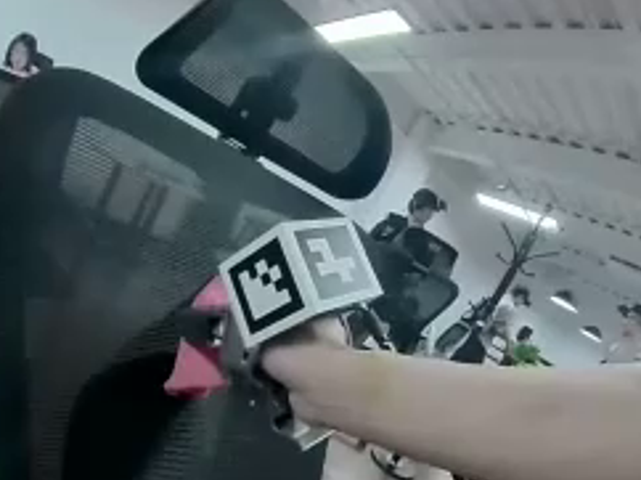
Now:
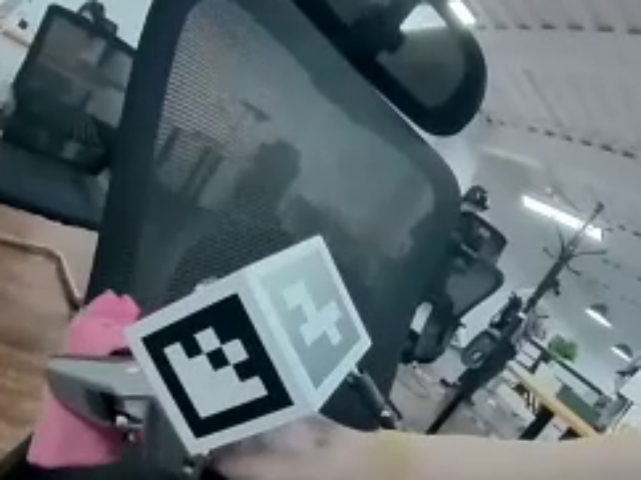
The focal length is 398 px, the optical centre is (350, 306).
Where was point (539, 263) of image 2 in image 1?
[494, 269]
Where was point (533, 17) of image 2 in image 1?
[471, 18]
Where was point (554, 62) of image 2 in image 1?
[495, 62]
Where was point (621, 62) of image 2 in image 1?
[560, 57]
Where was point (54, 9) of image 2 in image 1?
out of view
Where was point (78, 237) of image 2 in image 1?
hidden
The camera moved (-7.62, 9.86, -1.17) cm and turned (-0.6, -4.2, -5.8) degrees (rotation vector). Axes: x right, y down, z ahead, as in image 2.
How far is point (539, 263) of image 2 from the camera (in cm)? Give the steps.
In image 1: (494, 269)
Lens distortion: too large to triangulate
Estimated depth ~ 485.6 cm
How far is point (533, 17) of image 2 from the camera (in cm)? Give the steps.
In image 1: (471, 18)
Lens distortion: too large to triangulate
Estimated depth ~ 248.9 cm
